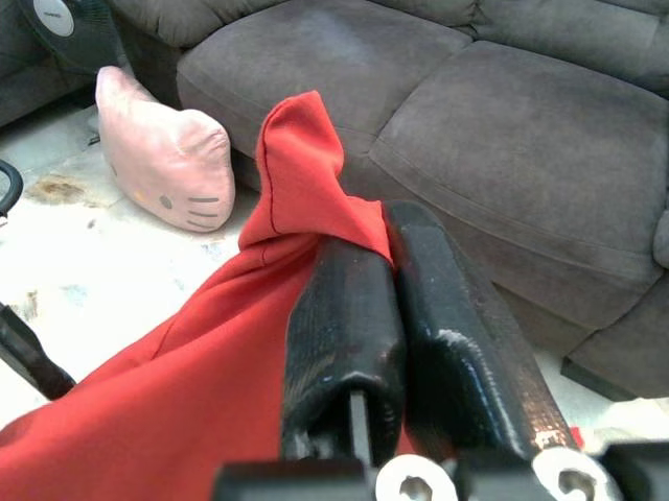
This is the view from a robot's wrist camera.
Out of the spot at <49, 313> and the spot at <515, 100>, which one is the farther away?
The spot at <49, 313>.
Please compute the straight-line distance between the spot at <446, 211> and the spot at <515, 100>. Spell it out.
Ten inches.
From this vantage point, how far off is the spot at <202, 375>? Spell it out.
Four inches.
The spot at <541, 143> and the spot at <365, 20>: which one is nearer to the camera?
The spot at <541, 143>.
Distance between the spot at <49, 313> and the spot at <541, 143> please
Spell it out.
Forty-three inches.
